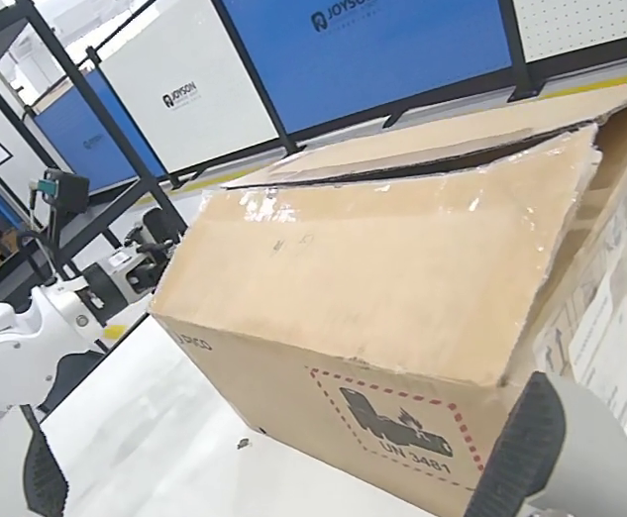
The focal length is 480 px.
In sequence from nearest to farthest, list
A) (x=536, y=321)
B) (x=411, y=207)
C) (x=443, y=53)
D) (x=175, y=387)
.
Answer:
(x=536, y=321), (x=411, y=207), (x=175, y=387), (x=443, y=53)

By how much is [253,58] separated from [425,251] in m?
3.017

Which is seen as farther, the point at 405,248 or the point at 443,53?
the point at 443,53

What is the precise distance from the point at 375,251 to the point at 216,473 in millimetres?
292

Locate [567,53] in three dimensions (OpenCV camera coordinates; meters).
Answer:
(1.052, -0.837, 2.180)

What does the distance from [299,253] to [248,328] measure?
5.7 cm

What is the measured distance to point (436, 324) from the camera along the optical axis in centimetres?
20.9

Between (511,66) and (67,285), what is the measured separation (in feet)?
7.651

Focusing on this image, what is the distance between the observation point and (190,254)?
39.3cm

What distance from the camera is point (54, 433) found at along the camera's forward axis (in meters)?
0.625

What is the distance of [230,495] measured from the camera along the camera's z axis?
39.4 cm

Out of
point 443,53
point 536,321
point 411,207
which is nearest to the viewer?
point 536,321

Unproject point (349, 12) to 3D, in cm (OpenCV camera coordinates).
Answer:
(16.0, -116.2, 255.5)

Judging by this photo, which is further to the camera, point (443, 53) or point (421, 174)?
point (443, 53)

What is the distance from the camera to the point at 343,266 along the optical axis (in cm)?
27.1

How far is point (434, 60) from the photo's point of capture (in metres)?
2.495

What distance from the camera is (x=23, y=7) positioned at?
0.838 meters

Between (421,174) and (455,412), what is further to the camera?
(421,174)

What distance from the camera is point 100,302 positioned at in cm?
47.2

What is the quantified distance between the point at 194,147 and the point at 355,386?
366.8cm

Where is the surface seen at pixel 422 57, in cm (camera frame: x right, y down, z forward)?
(51.2, -93.5, 251.9)

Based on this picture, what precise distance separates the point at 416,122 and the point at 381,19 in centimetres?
49.9

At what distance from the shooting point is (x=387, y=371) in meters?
0.209
